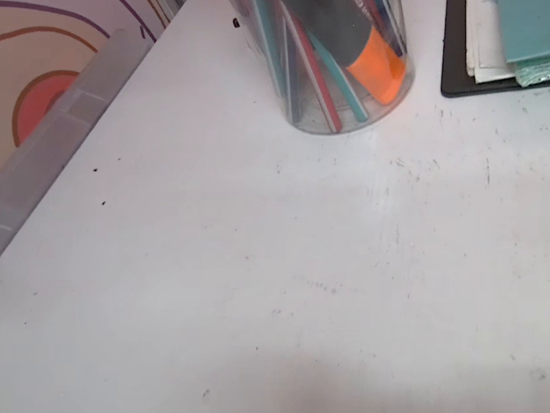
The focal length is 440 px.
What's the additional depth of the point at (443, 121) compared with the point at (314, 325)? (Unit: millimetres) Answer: 39
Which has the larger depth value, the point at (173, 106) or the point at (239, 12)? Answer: point at (173, 106)
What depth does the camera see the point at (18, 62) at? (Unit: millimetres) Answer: 376
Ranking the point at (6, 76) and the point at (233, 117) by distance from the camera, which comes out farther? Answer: point at (6, 76)
